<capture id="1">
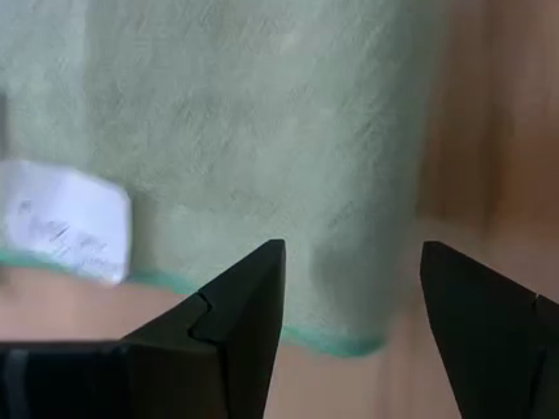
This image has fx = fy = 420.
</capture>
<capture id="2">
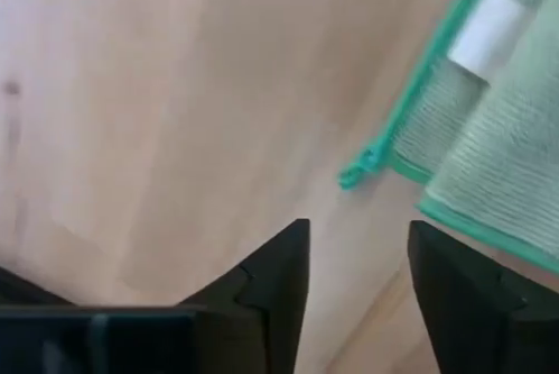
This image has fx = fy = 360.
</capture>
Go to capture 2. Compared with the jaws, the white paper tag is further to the right in the image.
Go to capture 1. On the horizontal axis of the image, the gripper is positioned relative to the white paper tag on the right.
